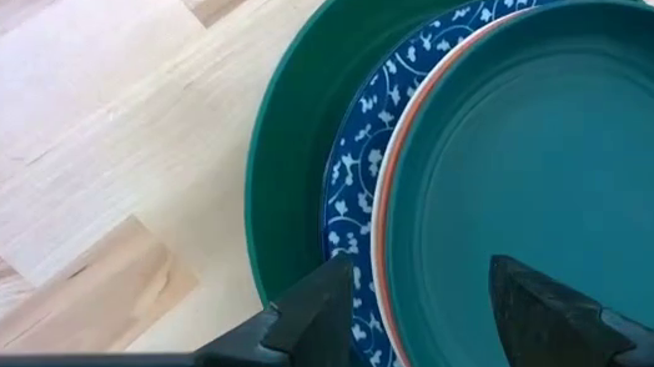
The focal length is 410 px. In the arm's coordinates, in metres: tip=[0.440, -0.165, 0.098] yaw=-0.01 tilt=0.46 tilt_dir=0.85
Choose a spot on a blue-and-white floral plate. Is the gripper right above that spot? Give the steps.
Blue-and-white floral plate: pixel (373, 114)
Going straight down, the gripper lands at: (387, 254)
Offset right in the picture ~ 0.004 m
Offset up in the picture ~ 0.055 m
Picture right, in the arm's axes = (cos(yaw), sin(yaw)) = (cos(-0.01), sin(-0.01)) = (1.000, -0.010)
Picture up, in the arm's axes = (-sin(yaw), cos(yaw)) = (0.010, 1.000)
Move = offset right * picture right + offset up * picture up = 0.004 * (1.000, -0.010) + 0.055 * (0.010, 1.000) = (0.005, 0.055) m
Target = tip + move = (0.440, -0.165) + (0.005, 0.055) = (0.445, -0.110) m
Distance to move = sqrt(0.005**2 + 0.055**2) = 0.055 m
Lined up (within 0.02 m)? 0.055 >= 0.02, so no
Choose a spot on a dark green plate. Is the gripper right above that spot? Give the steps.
Dark green plate: pixel (589, 165)
Going straight down, the gripper lands at: (387, 254)
Offset right in the picture ~ 0.103 m
Offset up in the picture ~ 0.035 m
Picture right, in the arm's axes = (cos(yaw), sin(yaw)) = (cos(-0.01), sin(-0.01)) = (1.000, -0.010)
Picture up, in the arm's axes = (-sin(yaw), cos(yaw)) = (0.010, 1.000)
Move = offset right * picture right + offset up * picture up = 0.103 * (1.000, -0.010) + 0.035 * (0.010, 1.000) = (0.103, 0.034) m
Target = tip + move = (0.440, -0.165) + (0.103, 0.034) = (0.543, -0.131) m
Distance to move = sqrt(0.103**2 + 0.034**2) = 0.108 m
Lined up (within 0.02 m)? 0.108 >= 0.02, so no
